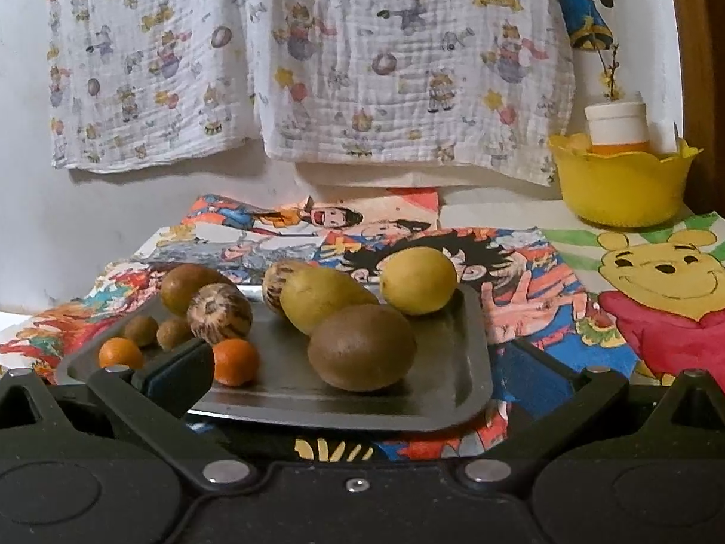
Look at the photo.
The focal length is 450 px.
Moving the yellow fruit at (417, 277) over to the yellow bowl at (629, 188) requires a horizontal shift in the frame to the right.
direction to move the brown fruit at (364, 347) to reach the yellow bowl at (629, 188), left or right: right
from the camera's view, the metal tray at (447, 385) is, relative to the yellow bowl at (629, 188), on the left.
For the yellow fruit at (417, 277) versus the metal tray at (447, 385) in the camera frame, the vertical direction is up.
Sliding the yellow bowl at (629, 188) over to the metal tray at (447, 385) would move it in the image in this vertical direction: down.
